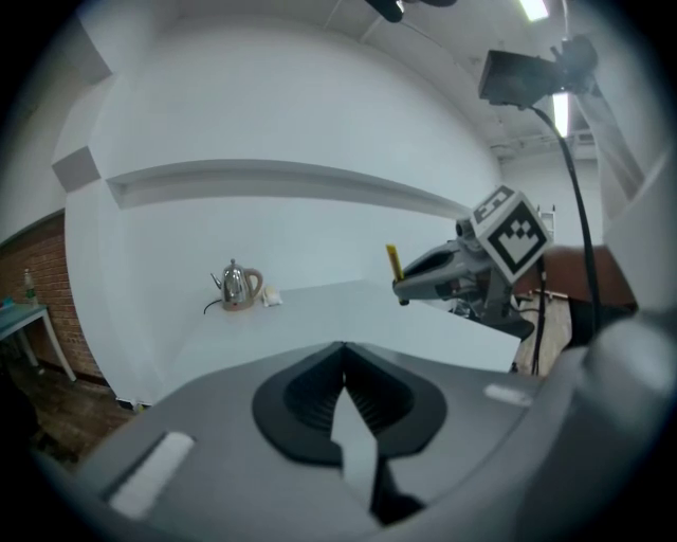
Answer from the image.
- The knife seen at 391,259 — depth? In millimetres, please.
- 205 mm, roughly.
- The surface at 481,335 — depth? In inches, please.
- I'd say 15.3 in.
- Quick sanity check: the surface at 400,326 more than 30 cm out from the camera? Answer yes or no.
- Yes.
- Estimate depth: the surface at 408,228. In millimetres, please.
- Maybe 1185 mm.
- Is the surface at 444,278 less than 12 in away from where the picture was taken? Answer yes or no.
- Yes.
